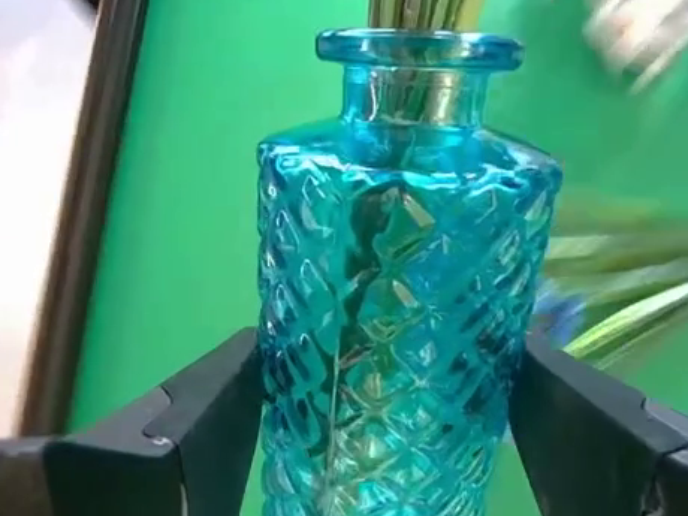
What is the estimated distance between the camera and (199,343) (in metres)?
0.273

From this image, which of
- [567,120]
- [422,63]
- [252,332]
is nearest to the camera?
[422,63]

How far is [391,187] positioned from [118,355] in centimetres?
25.8

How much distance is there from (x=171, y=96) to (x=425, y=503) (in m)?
0.297

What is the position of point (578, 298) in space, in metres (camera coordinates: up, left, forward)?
(-0.020, -0.117, 0.242)

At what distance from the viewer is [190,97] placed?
1.012 ft

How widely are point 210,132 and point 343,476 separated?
10.27 inches

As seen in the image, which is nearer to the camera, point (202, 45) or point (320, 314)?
point (320, 314)

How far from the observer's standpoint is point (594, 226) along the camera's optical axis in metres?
0.262

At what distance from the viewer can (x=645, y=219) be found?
260 millimetres

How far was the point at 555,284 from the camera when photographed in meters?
0.247

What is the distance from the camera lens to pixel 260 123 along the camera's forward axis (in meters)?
0.299

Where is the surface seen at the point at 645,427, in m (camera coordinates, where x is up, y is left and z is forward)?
(-0.022, -0.039, 0.062)

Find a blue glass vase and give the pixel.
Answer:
[403, 275]

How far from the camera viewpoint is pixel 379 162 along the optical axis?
2.81 inches

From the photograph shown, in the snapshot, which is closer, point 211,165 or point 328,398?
point 328,398

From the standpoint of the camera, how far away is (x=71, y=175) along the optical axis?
11.59 inches

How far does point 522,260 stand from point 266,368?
0.048 metres
